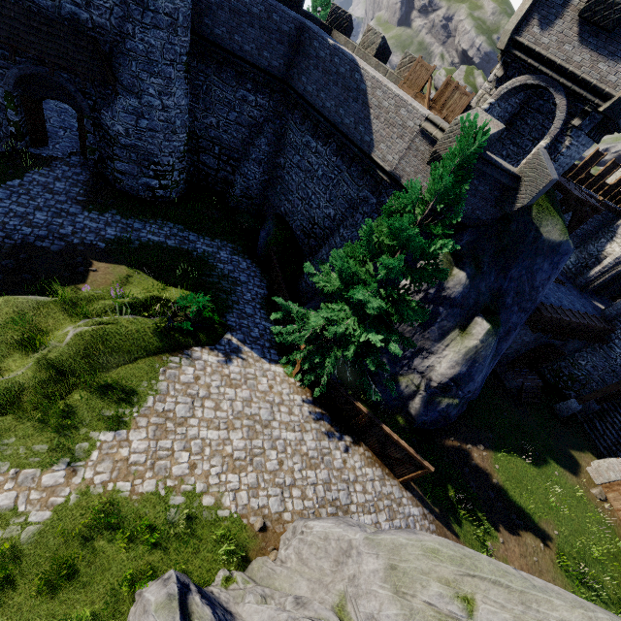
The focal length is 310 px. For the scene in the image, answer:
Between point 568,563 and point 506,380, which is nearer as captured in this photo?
point 568,563

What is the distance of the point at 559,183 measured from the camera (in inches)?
635

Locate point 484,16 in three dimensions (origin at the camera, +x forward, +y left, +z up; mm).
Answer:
(71688, -40212, 67991)

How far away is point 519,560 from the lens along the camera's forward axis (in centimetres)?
1413

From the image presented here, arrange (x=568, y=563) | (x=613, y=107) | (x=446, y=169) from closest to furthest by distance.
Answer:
(x=446, y=169)
(x=613, y=107)
(x=568, y=563)

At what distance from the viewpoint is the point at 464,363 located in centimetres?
1494

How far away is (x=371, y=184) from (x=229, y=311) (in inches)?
367

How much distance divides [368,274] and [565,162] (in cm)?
1248

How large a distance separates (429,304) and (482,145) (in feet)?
25.7

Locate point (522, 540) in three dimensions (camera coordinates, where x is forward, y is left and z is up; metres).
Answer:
(14.80, -10.10, -10.98)

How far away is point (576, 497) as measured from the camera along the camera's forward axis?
58.5 ft

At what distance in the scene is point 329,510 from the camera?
10.1 metres

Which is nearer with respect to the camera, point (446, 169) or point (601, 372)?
point (446, 169)

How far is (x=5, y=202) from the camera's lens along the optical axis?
14070 mm

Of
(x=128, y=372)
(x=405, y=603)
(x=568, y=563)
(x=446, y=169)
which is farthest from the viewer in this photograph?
(x=568, y=563)

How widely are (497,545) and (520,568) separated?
1.26m

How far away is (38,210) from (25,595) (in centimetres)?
1510

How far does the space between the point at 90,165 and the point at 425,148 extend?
17.8 meters

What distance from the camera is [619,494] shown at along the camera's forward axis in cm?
1844

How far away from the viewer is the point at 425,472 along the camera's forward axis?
1167 cm

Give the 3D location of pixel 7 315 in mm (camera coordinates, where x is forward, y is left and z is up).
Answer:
(8766, 8560, -151)

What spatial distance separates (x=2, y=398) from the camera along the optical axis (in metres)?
7.60

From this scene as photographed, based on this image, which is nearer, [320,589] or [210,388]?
[320,589]
